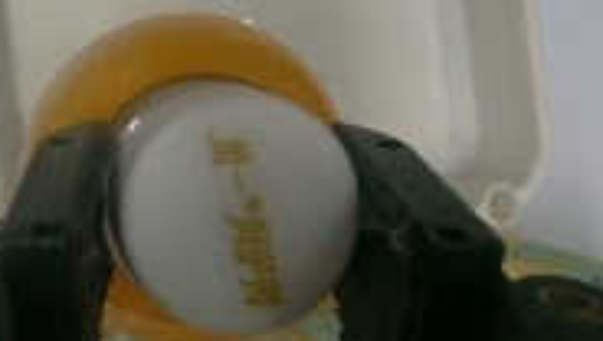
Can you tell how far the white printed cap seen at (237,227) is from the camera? 8.9 cm
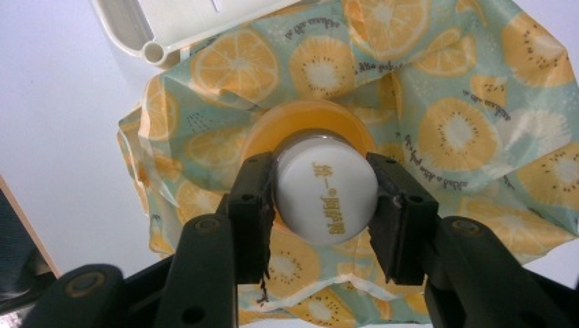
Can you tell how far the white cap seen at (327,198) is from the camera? 8.8 cm
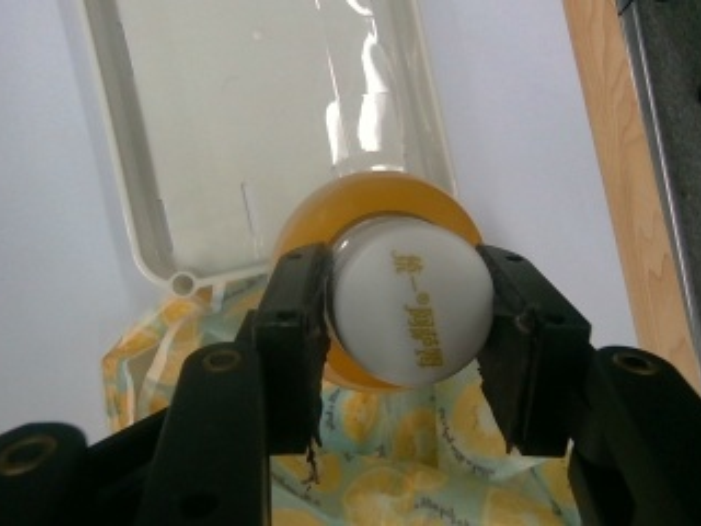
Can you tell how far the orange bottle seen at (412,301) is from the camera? 8.8 cm
